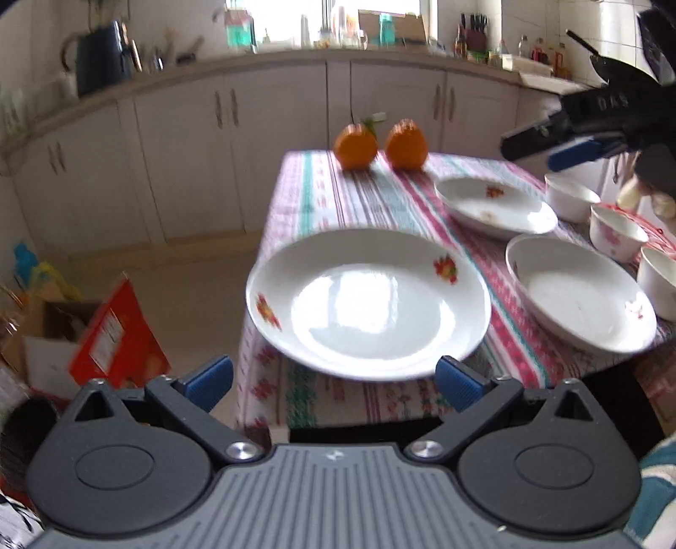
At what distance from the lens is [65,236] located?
1.12 metres

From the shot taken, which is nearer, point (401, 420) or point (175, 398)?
point (175, 398)

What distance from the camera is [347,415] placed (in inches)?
7.25

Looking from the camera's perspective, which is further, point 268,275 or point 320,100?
point 320,100

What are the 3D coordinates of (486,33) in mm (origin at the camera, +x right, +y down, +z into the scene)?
(804, -1335, 1127)

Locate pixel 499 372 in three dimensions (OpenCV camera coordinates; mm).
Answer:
(122, 66, 205)

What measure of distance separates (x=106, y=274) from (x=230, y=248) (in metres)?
0.68

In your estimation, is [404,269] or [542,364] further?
[404,269]

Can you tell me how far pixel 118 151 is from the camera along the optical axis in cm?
96.8

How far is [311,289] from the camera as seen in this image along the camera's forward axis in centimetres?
27.2

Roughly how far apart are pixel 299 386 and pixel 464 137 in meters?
1.30

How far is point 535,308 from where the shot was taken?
224 mm

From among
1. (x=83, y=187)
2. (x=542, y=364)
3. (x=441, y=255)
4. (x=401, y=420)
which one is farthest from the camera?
(x=83, y=187)

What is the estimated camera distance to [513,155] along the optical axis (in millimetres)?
171

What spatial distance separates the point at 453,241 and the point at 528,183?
38.9cm

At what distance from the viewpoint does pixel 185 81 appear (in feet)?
2.86

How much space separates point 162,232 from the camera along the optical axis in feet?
4.03

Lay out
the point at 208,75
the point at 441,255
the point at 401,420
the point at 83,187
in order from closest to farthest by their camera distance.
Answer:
the point at 401,420 < the point at 441,255 < the point at 208,75 < the point at 83,187

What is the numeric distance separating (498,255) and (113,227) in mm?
1477

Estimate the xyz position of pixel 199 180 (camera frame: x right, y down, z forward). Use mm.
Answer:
(-538, -412, 1122)

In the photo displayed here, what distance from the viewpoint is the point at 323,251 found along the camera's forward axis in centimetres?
29.0

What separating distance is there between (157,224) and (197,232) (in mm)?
188

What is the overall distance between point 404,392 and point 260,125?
1112mm
